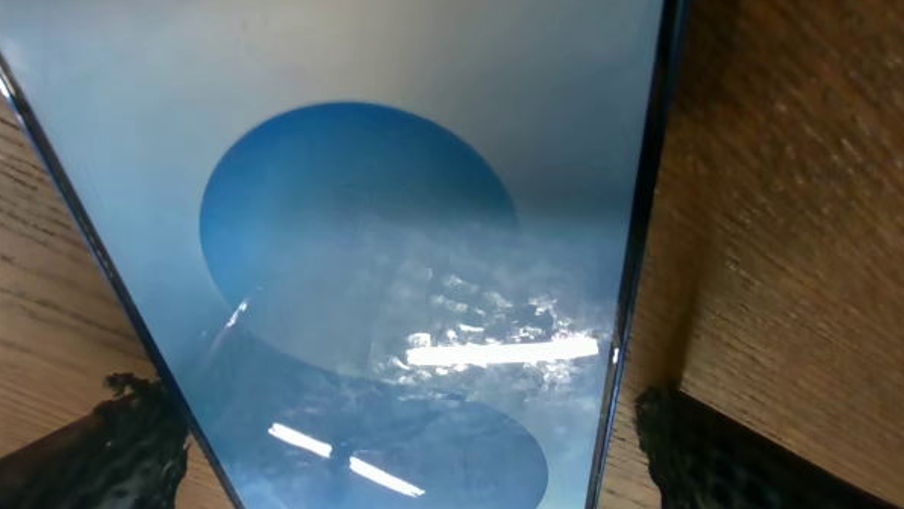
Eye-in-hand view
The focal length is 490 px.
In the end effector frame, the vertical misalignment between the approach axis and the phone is 2.2 inches up.
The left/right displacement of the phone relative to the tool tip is 0.4 inches left.
